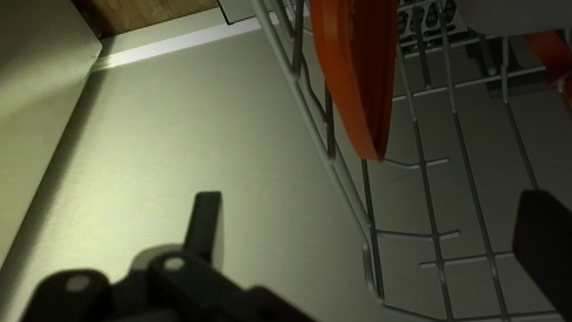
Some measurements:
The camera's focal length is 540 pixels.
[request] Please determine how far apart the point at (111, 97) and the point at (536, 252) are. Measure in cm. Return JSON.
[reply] {"answer_cm": 84.4}
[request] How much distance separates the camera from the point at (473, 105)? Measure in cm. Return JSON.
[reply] {"answer_cm": 45.7}
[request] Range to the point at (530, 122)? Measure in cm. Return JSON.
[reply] {"answer_cm": 43.0}
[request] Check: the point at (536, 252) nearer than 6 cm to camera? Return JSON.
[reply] {"answer": false}
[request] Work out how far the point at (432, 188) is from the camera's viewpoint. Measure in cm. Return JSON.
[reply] {"answer_cm": 42.5}
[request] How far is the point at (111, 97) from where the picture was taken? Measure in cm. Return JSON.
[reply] {"answer_cm": 90.1}
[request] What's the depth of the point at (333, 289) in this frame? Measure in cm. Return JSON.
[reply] {"answer_cm": 52.3}
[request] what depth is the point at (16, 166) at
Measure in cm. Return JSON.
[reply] {"answer_cm": 72.3}
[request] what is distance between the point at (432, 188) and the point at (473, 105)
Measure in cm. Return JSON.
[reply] {"answer_cm": 8.6}
